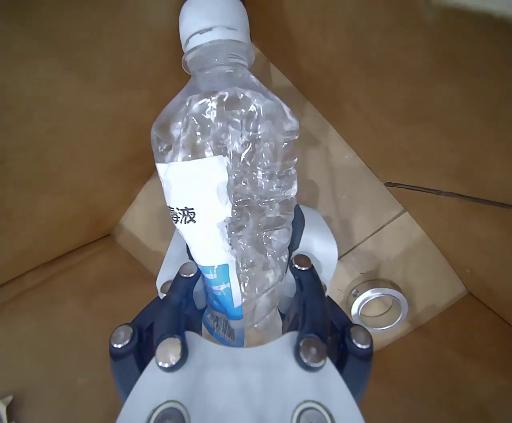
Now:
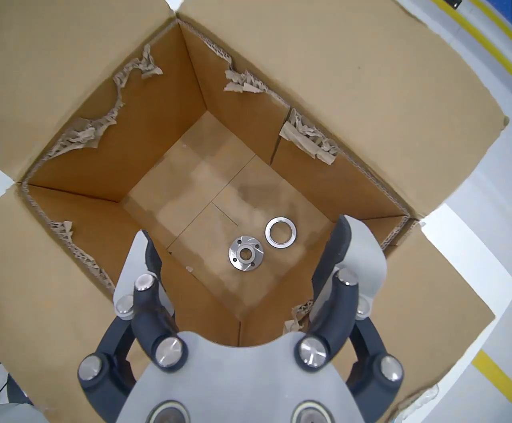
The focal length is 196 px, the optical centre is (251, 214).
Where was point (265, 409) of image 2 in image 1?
moved
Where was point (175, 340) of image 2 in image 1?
on the gripper
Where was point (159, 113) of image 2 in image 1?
[129, 92]
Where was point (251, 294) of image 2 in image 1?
hidden
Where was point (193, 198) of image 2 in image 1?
hidden
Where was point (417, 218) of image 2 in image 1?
out of view
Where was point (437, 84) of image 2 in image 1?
out of view
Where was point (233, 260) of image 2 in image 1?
hidden
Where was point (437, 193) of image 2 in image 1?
out of view
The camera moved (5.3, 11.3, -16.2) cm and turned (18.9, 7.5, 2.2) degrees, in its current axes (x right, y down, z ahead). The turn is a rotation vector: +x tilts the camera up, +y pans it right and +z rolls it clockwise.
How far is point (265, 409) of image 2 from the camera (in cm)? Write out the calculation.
Match in image 1: it moved, so can't triangulate
Estimated depth ≈ 5.5 cm
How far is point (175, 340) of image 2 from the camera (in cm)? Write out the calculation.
Match in image 1: it moves with the camera, so can't triangulate
Estimated depth ≈ 6.3 cm
